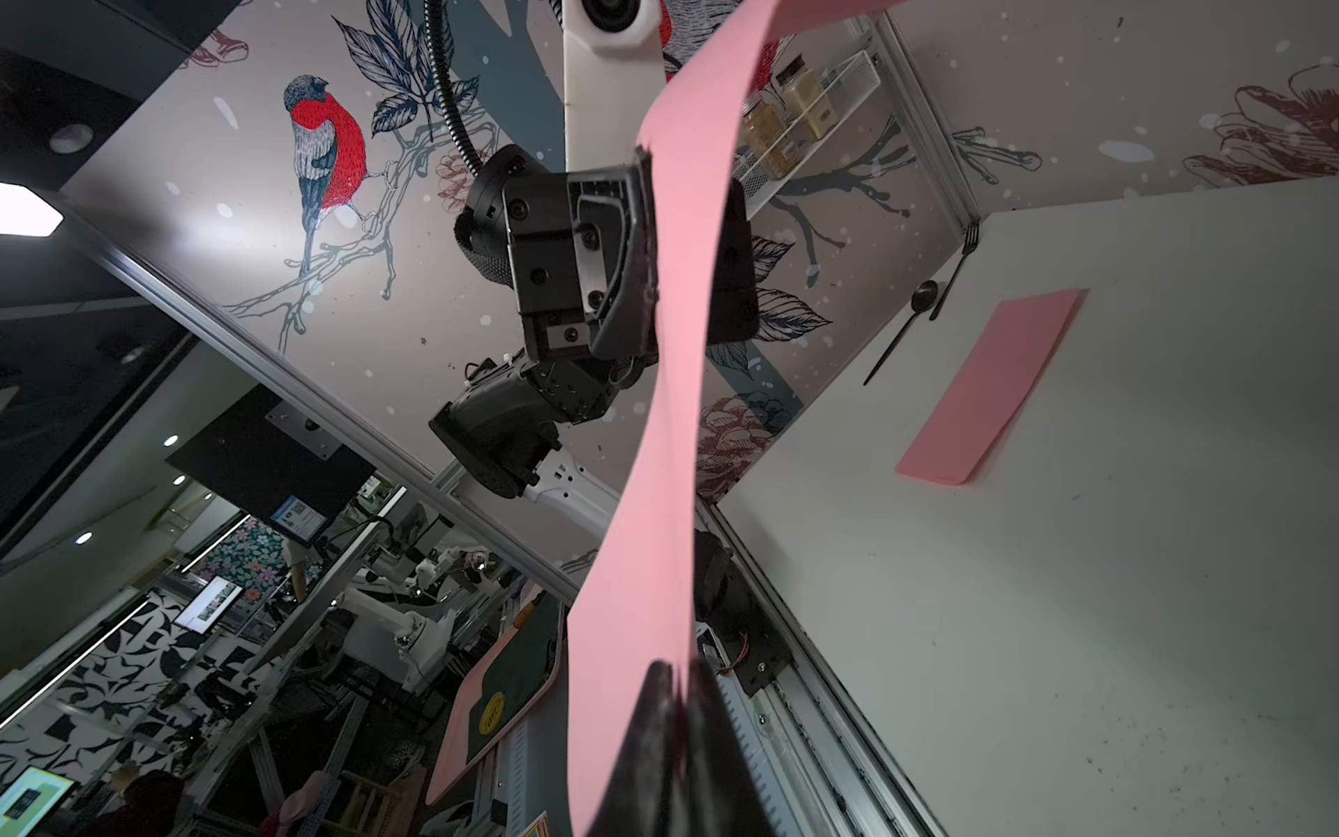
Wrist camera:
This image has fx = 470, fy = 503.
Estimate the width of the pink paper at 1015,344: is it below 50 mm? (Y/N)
N
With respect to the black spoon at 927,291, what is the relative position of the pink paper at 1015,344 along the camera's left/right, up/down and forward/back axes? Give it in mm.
Right by 24 mm; down by 106 mm; back by 172 mm
